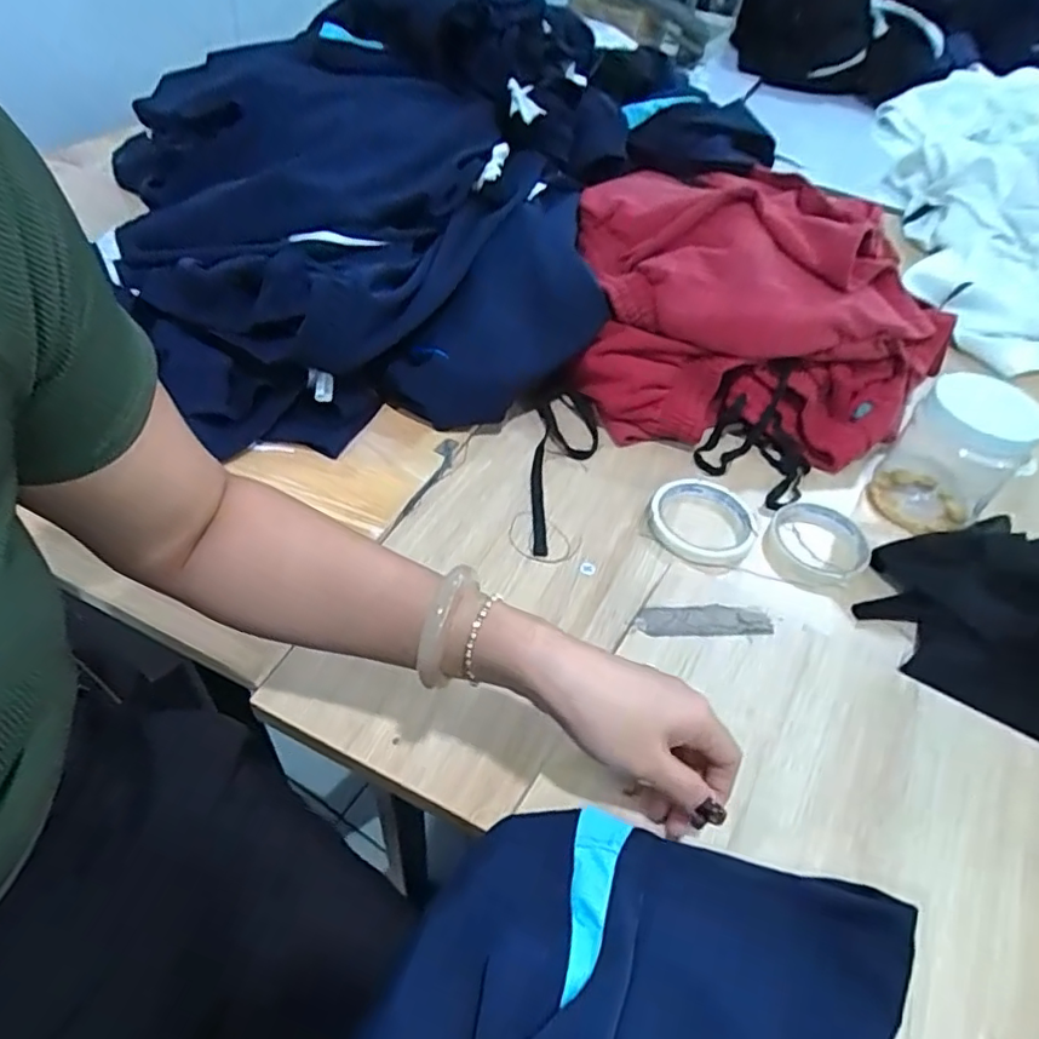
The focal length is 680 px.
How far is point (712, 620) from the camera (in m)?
0.494
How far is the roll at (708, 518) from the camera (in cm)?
61.6
